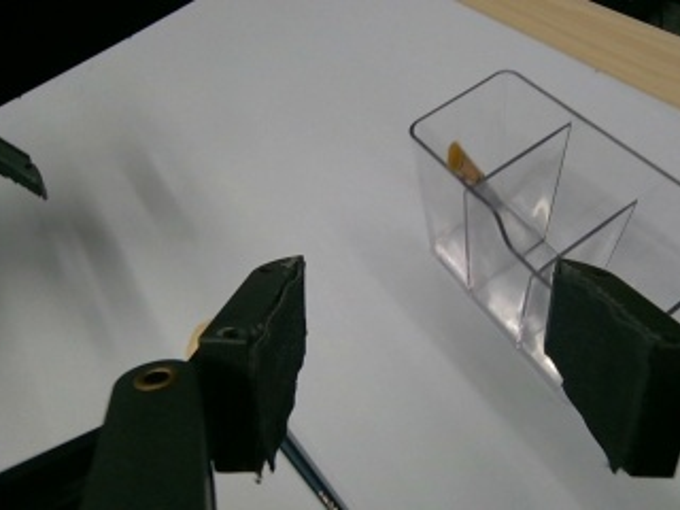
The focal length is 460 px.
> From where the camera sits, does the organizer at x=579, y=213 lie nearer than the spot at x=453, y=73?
yep
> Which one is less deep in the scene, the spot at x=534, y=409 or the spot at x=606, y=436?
Comparing how far the spot at x=534, y=409 and the spot at x=606, y=436 are from the camera, the nearer is the spot at x=606, y=436.
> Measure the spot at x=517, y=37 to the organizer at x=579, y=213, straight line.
As the crow flies, the spot at x=517, y=37 to the organizer at x=579, y=213 is 22.8 cm.
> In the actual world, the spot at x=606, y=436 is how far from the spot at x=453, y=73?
The distance separating the spot at x=606, y=436 and the spot at x=453, y=73 is roughly 34.8 cm.
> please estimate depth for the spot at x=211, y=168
The estimated depth of the spot at x=211, y=168 from the camera is 38.0 cm.
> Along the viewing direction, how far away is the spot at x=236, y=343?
The spot at x=236, y=343 has a depth from the camera of 6.9 cm.
